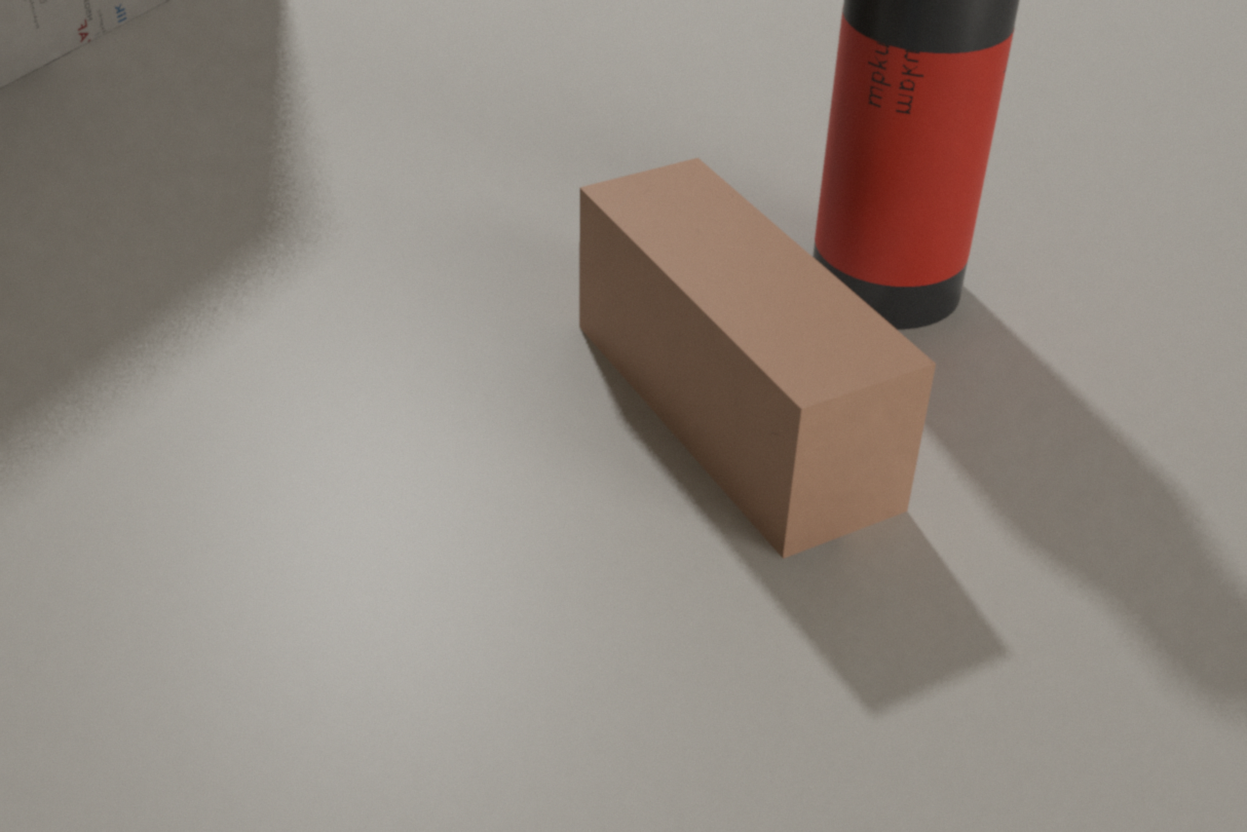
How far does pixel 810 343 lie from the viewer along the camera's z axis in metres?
0.345

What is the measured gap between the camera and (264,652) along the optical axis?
327 mm

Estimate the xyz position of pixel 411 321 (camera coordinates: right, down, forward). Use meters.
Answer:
(-0.061, -0.027, 0.426)

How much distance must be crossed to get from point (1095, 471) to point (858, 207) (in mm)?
95

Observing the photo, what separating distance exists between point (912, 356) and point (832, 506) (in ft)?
0.132

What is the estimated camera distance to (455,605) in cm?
34.0

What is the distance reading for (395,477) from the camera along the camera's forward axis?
14.71 inches

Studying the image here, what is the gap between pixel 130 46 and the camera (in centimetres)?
56.2

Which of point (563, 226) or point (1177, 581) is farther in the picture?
point (563, 226)

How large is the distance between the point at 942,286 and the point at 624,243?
10.0 cm

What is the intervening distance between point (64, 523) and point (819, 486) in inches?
7.12

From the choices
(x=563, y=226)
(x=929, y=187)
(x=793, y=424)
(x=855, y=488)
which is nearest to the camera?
(x=793, y=424)

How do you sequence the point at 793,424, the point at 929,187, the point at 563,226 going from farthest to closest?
the point at 563,226 → the point at 929,187 → the point at 793,424

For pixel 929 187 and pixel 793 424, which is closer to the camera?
pixel 793 424

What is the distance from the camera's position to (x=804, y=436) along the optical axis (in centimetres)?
33.2

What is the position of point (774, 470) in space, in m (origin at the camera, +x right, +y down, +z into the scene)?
(0.035, 0.013, 0.345)

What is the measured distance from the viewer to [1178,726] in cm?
31.7

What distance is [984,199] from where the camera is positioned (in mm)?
488

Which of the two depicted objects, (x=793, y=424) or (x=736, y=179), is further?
(x=736, y=179)

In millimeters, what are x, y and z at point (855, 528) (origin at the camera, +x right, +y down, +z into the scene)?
(57, 27, 362)

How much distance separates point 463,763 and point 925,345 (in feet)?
0.626

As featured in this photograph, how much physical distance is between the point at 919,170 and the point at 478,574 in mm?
160

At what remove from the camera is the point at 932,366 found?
0.340m
